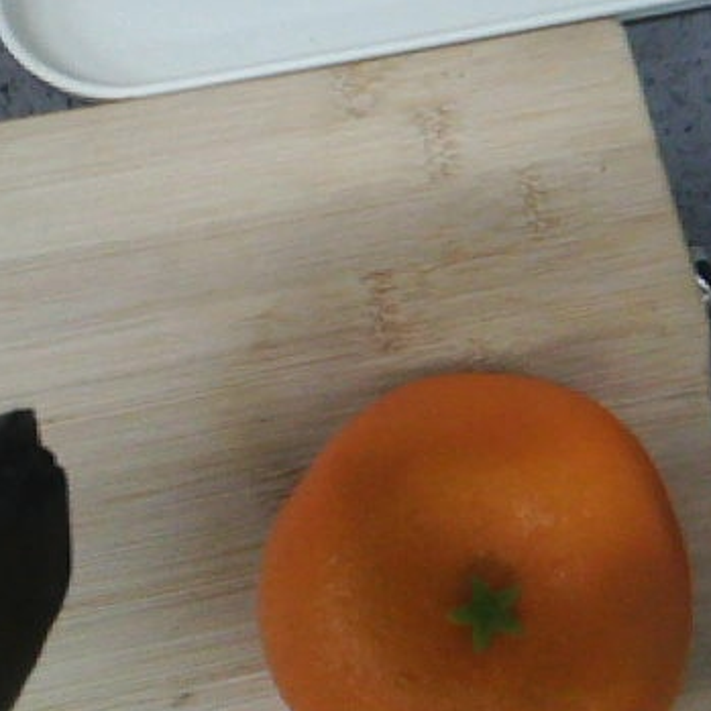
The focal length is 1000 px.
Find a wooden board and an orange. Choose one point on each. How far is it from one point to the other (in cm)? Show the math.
Wooden board: at (192, 276), depth ≈ 22.4 cm
Orange: at (473, 587), depth ≈ 15.3 cm
Gap in the image plane ≈ 7.7 cm
Depth gap = 22.4 - 15.3 = 7.1 cm
Distance = sqrt(gap in the image plane^2 + depth gap^2) = sqrt(7.7^2 + 7.1^2) = 10.5 cm
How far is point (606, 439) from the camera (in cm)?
16.8
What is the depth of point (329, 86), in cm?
23.6
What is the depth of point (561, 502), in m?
0.158
